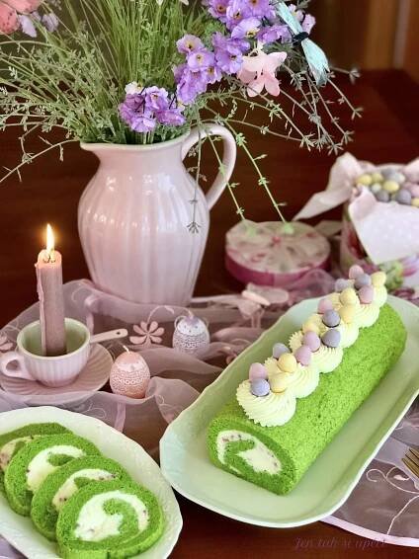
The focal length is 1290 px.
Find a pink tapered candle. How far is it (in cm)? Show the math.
Pixel: (50, 298)
Endpoints: (47, 225), (53, 355)
Size in pixels = √((53 − 47)² + (355 − 225)²) = 130 px
True size ≈ 13.5 cm
Depth = focal length × true size / size in pixels = 1290 × 13.5 / 130 = 134.0 cm
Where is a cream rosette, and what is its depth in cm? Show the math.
Pixel: (267, 406)
Endpoints: (237, 397), (293, 413)
Size in pixels = √((293 − 237)² + (413 − 397)²) = 58 px
True size ≈ 5.6 cm
Depth = focal length × true size / size in pixels = 1290 × 5.6 / 58 = 124.6 cm
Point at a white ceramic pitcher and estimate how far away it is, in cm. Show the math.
Pixel: (147, 217)
Endpoints: (125, 298), (171, 140)
Size in pixels = √((171 − 125)² + (298 − 140)²) = 165 px
True size ≈ 18.6 cm
Depth = focal length × true size / size in pixels = 1290 × 18.6 / 165 = 145.4 cm
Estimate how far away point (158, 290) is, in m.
1.502
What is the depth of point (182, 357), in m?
1.416
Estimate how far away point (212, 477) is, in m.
1.259
